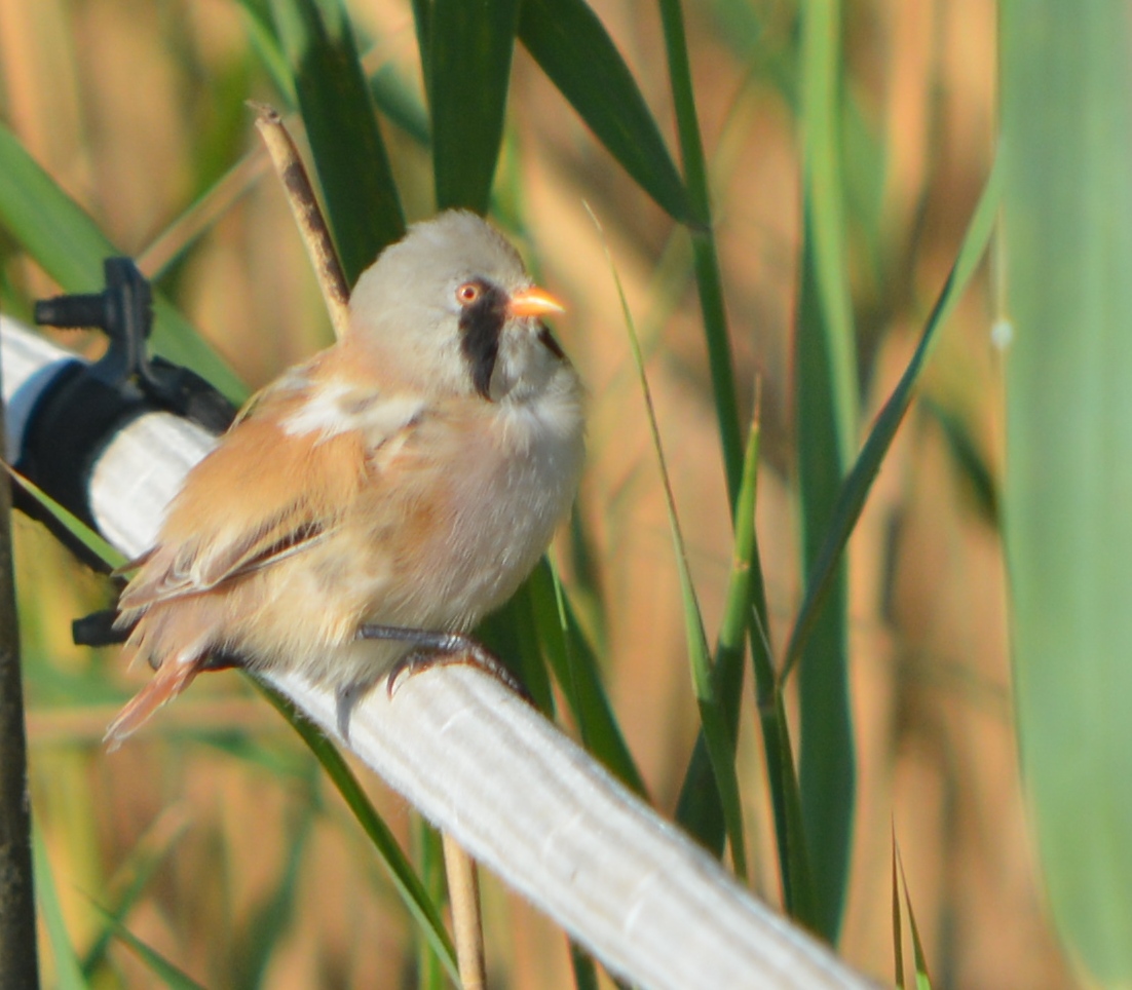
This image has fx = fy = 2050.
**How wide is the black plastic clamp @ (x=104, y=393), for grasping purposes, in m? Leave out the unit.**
0.032

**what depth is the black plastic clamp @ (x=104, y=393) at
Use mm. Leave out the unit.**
305

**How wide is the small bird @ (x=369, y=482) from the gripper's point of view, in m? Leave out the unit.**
0.050

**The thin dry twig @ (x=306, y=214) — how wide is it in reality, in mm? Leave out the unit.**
4

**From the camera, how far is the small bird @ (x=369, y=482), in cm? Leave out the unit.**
31.8

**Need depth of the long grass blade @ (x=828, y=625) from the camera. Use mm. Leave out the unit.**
301

